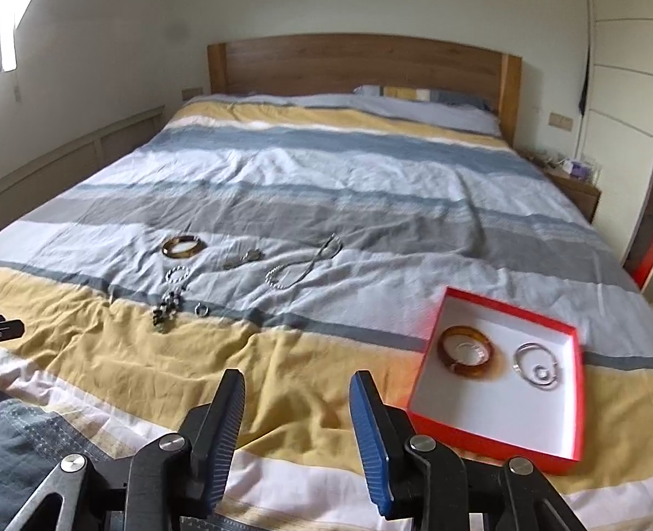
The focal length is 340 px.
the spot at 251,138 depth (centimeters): 123
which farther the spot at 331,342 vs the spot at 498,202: spot at 498,202
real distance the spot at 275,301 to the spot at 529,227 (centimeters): 58
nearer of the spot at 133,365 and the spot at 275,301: spot at 133,365
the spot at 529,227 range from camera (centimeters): 66
